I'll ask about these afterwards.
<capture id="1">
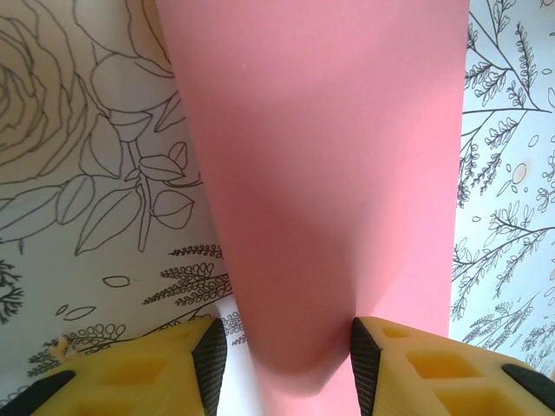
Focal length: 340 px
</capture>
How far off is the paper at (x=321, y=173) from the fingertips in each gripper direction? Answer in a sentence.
Relative to the gripper's fingertips, the paper at (x=321, y=173) is positioned 0.008 m to the right, 0.042 m up and 0.011 m forward.
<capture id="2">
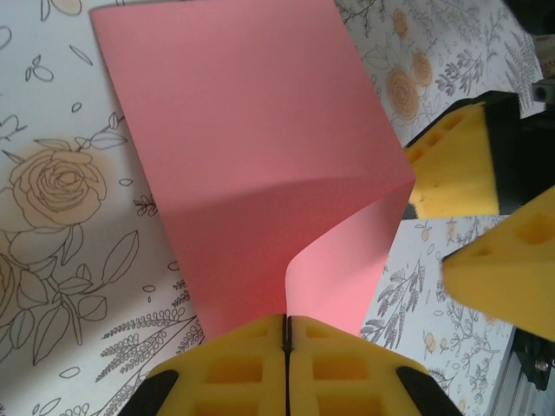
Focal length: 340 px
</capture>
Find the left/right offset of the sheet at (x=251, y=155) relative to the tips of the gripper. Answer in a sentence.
The sideways correction needed to align the end effector with the sheet at (x=251, y=155) is 0.014 m to the left.
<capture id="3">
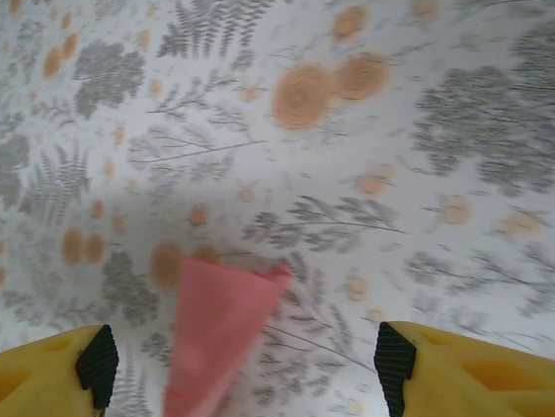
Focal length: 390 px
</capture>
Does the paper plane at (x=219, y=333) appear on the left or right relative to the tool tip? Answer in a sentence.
Relative to the end effector, the paper plane at (x=219, y=333) falls on the left.
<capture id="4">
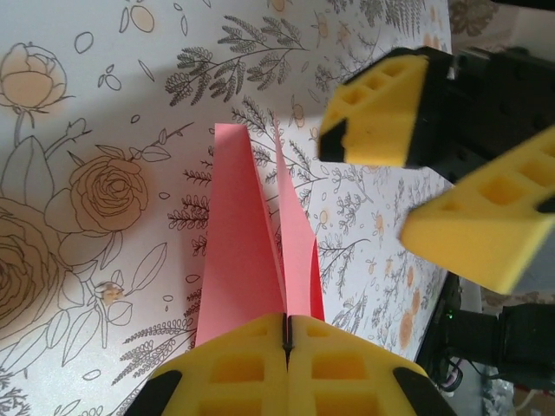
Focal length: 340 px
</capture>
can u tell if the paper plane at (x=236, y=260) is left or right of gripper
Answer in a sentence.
Compared with the jaws, the paper plane at (x=236, y=260) is off to the left.
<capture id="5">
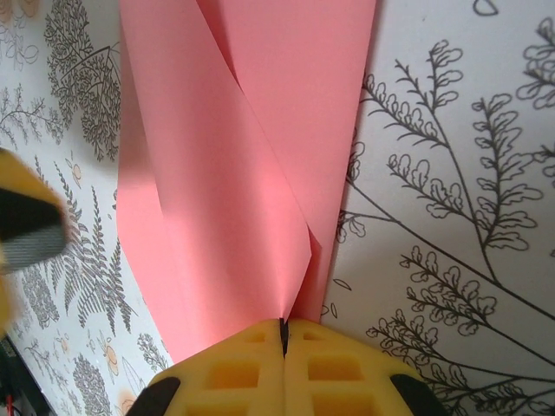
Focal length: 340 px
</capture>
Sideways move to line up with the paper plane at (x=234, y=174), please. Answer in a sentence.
The off-center distance of the paper plane at (x=234, y=174) from the gripper centerline is 0.013 m to the left.
